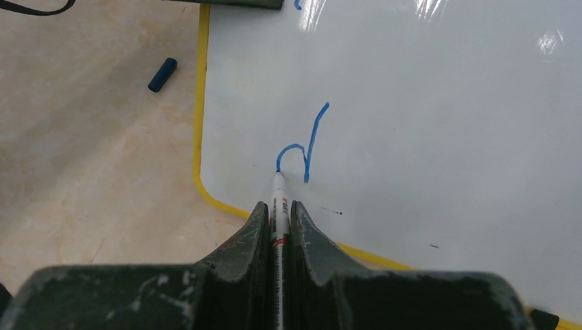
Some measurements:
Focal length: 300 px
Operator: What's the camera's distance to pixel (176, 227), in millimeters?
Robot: Roughly 246mm.
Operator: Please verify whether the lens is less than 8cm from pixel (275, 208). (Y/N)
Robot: N.
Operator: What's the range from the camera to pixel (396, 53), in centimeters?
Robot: Roughly 15.1cm.
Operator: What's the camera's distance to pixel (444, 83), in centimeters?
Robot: Roughly 15.1cm.
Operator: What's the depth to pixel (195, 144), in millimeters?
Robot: Roughly 209mm.
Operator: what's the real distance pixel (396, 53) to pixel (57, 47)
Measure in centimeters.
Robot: Roughly 38.5cm.
